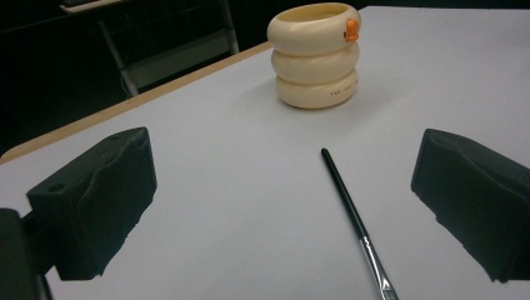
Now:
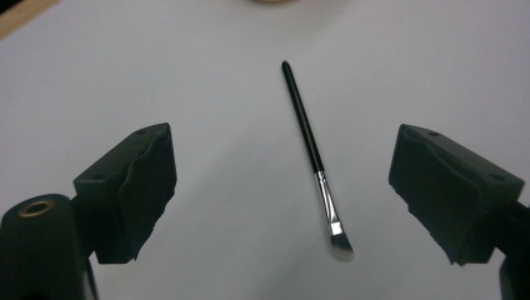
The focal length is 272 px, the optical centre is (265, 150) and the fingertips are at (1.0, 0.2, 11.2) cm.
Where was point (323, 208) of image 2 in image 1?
[373, 275]
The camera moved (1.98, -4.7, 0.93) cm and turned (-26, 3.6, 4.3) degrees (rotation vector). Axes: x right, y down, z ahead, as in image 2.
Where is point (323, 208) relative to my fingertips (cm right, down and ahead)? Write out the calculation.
Match in image 1: (373, 275)
Lens distortion: small
Corrected for the turn = (373, 275) rotated by (26, -3.6, -4.3) degrees = (349, 136)
Disparity in y = 136 - 208 = -72 px
Pixels from centre = 136 - 150 = -14 px
Depth = (focal length * move down - pixels from centre * move ahead) / disparity = (272 * (-4.7) - (-14) * 0.93) / (-72) = (-1278.4 - (-13.02)) / (-72) = -1265.38 / (-72) = 17.6 cm
Right of the camera = (x - centre x) * depth / focal length = (323 - 265) * 17.6 / 272 = 3.8 cm
Down from the camera = (y - centre y) * depth / focal length = (208 - 150) * 17.6 / 272 = 3.8 cm
Offset = (right, down, depth) - fingertips = (3.8, 3.8, 17.6) - (1.0, 0.2, 11.2) = (2.8, 3.6, 6.4) cm
Between the fingers? no
